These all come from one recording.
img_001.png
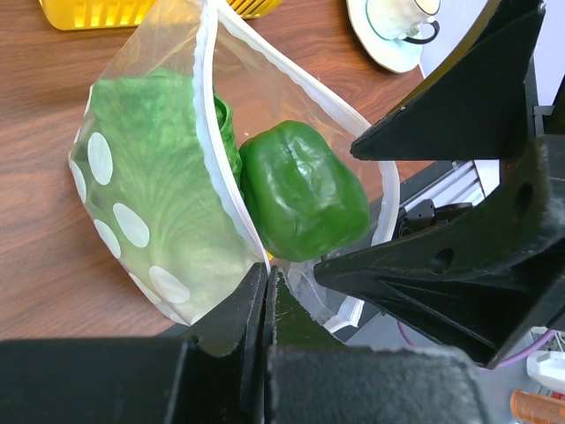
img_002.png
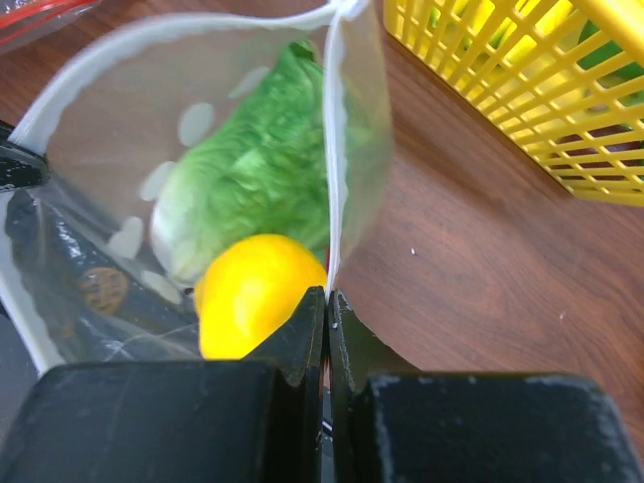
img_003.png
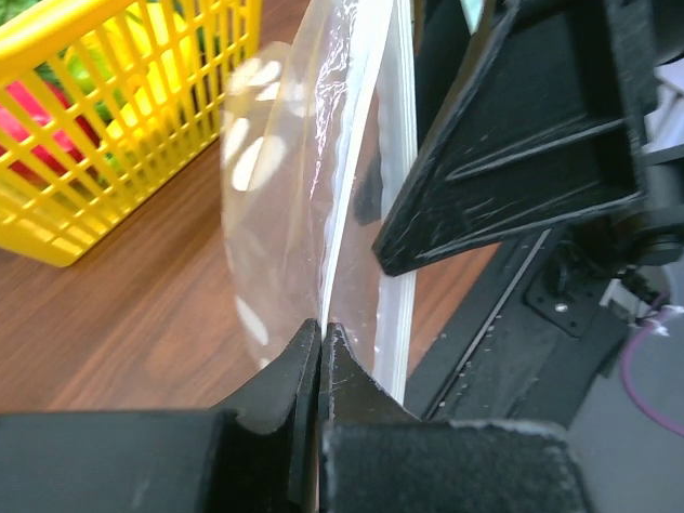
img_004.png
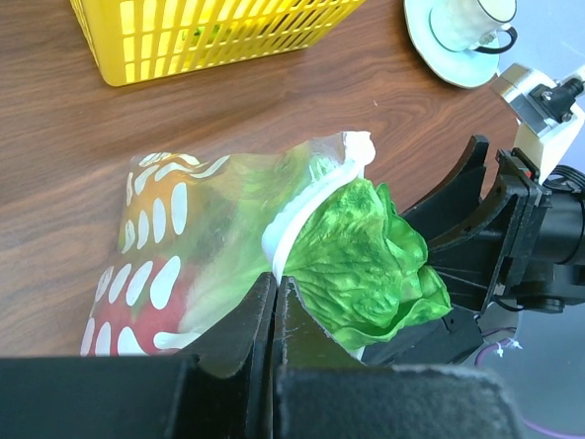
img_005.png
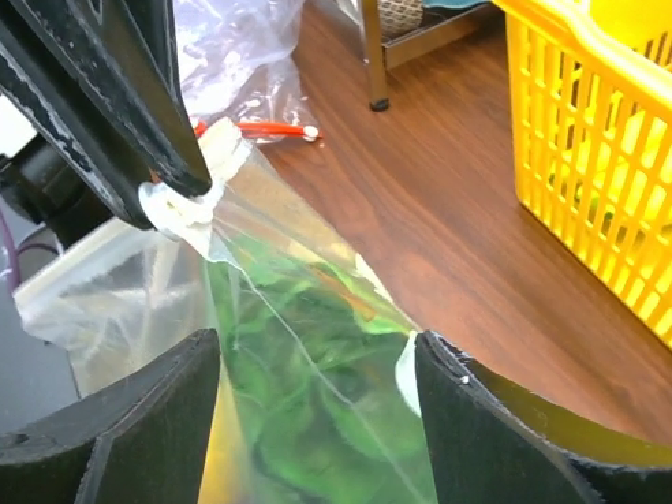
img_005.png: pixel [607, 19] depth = 42.6 cm.
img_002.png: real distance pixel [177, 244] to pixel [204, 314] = 4.7 cm.
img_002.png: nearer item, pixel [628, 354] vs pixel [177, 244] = Pixel [177, 244].
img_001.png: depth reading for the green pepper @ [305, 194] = 20.3 cm.
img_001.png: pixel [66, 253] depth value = 31.1 cm.
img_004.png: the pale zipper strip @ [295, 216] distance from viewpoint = 15.9 cm.
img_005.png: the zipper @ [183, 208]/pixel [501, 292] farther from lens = Pixel [501, 292].
